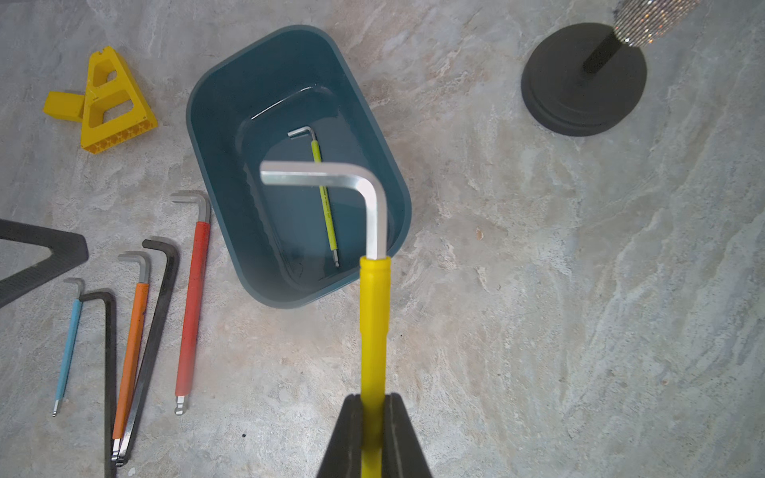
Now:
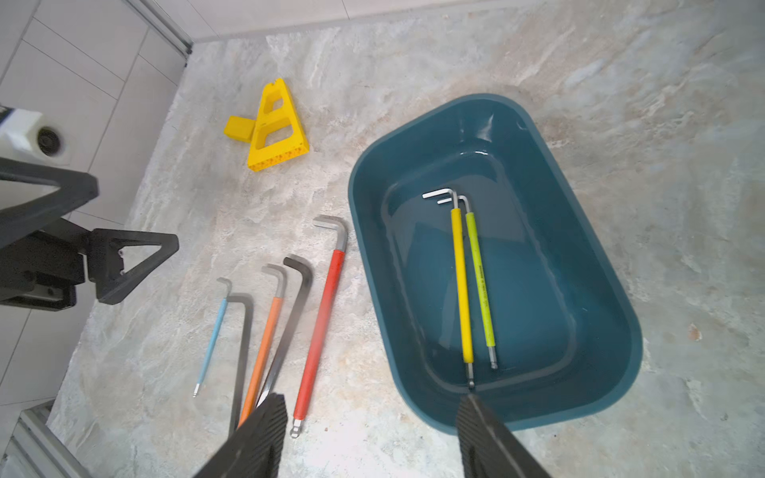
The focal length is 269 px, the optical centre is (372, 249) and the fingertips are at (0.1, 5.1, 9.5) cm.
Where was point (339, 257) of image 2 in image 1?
[204, 228]
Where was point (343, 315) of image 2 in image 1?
[216, 285]
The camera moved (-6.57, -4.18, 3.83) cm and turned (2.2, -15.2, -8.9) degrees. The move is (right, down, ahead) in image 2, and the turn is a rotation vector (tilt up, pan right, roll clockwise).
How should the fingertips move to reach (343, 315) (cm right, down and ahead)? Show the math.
In image 1: (216, 285)
Lens distortion: small
With the camera's turn undone = (216, 285) rotated by (-2.2, 15.2, 8.9) degrees = (296, 274)
Disparity in x = 296 − 343 = -47 px
Pixels from centre = 296 − 372 = -76 px
Depth = (focal length × move right − pixels from centre × move ahead) ÷ disparity = (269 × (-6.57) − (-76) × 3.83) ÷ (-47) = (-1767.33 − (-291.08)) ÷ (-47) = -1476.25 ÷ (-47) = 31.4 cm
Right of the camera ≈ -3.5 cm
Down from the camera ≈ 7.2 cm
From the fingertips = (right, down, depth) − fingertips = (-3.5, 7.2, 31.4) − (0.1, 5.1, 9.5) = (-3.6, 2.1, 21.9) cm
Between the fingers? no
